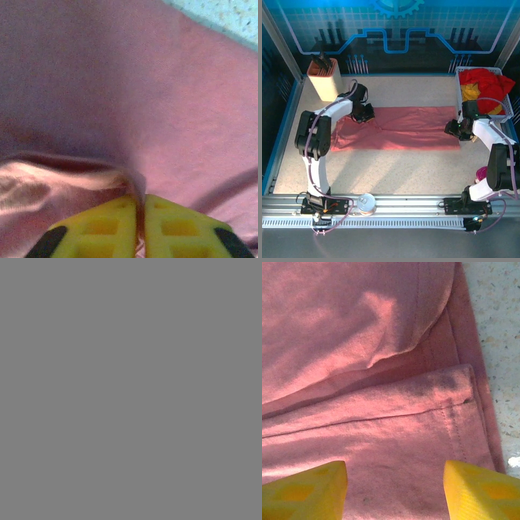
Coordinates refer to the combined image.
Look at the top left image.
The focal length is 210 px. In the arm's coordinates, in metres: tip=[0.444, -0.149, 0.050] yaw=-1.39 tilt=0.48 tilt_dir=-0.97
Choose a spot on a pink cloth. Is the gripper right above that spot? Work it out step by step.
Pink cloth: pixel (132, 180)
Spot straight below the gripper: (122, 181)
Gap right in the picture ≈ 0.007 m
Gap up in the picture ≈ -0.001 m
Picture right, in the arm's axes = (cos(yaw), sin(yaw)) = (cos(-1.39), sin(-1.39)) = (0.180, -0.984)
Picture up, in the arm's axes = (-sin(yaw), cos(yaw)) = (0.984, 0.180)
Move = gap right · picture right + gap up · picture up = 0.007 · (0.180, -0.984) + (-0.001) · (0.984, 0.180) = (0.000, -0.007) m
Target = tip + move = (0.444, -0.149) + (0.000, -0.007) = (0.444, -0.156) m
Length of the move = √(0.000² + (-0.007)²) = 0.007 m
Lined up (within 0.02 m)? 0.007 < 0.02, so yes
